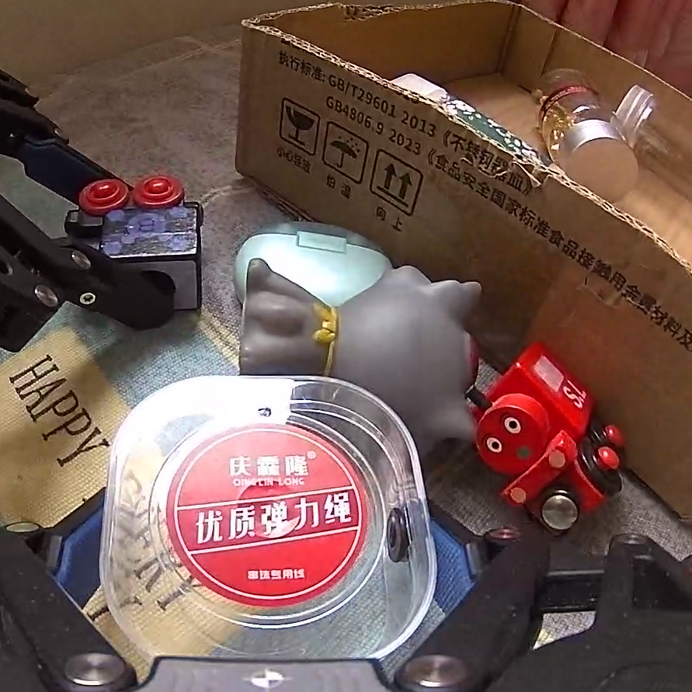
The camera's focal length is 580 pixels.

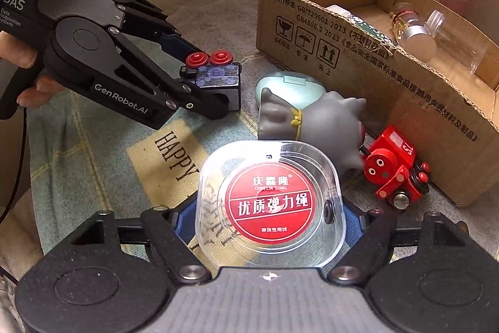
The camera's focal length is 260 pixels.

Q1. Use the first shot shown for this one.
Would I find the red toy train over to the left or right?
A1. Right

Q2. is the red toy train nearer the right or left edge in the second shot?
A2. Right

